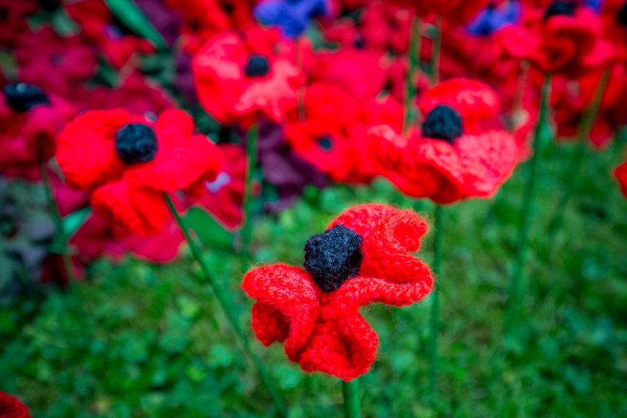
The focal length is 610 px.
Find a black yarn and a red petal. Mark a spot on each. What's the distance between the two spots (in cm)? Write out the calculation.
Black yarn: pixel (333, 257), depth ≈ 25.0 cm
Red petal: pixel (286, 303), depth ≈ 24.7 cm
Gap across the image ≈ 2.7 cm
Depth gap = 25.0 - 24.7 = 0.3 cm
Distance = √(gap across the image² + depth gap²) = √(2.7² + 0.3²) = 2.7 cm
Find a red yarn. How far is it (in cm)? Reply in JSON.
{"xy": [338, 309], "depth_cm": 24.4}
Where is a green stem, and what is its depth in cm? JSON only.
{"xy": [528, 212], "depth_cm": 43.2}
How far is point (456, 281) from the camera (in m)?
0.559
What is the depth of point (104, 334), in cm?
51.7
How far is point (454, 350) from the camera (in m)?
0.489
